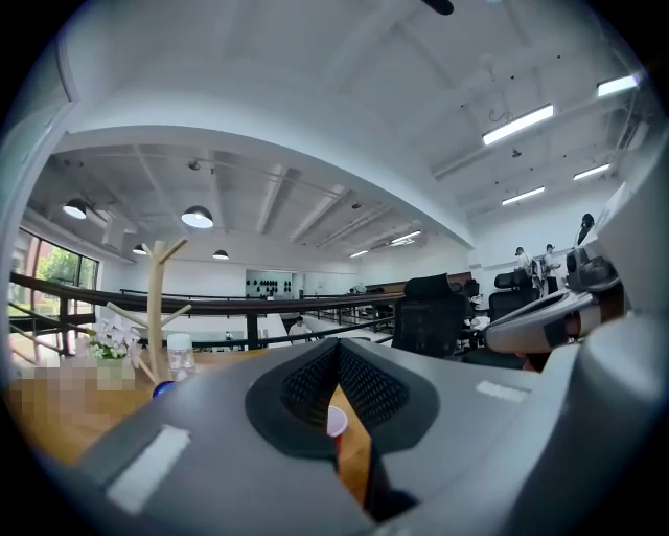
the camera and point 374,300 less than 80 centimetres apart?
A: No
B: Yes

A: No

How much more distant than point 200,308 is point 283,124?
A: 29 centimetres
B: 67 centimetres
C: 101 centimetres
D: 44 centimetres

D: 44 centimetres

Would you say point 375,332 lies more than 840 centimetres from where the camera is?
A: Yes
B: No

B: No

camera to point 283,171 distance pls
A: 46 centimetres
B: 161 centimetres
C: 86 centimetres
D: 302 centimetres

D: 302 centimetres

